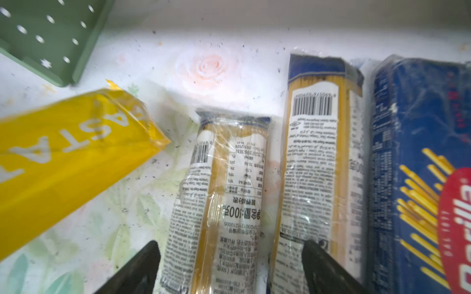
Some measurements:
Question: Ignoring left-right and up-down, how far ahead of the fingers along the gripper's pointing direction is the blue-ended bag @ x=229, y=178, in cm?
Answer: Approx. 5.6 centimetres.

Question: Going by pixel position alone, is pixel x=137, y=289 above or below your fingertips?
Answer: Below.

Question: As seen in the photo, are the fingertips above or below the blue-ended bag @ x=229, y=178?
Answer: Below.

